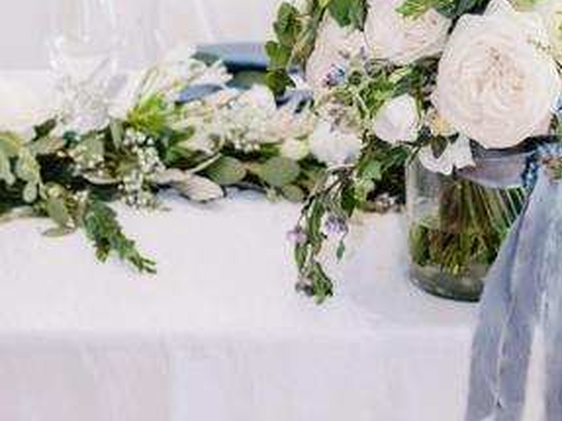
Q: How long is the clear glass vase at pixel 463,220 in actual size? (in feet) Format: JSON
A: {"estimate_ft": 0.5}
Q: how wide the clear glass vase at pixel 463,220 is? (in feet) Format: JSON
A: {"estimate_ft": 0.3}
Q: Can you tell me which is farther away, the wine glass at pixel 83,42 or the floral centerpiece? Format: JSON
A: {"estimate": "wine glass"}
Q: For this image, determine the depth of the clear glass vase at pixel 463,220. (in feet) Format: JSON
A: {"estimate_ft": 6.1}
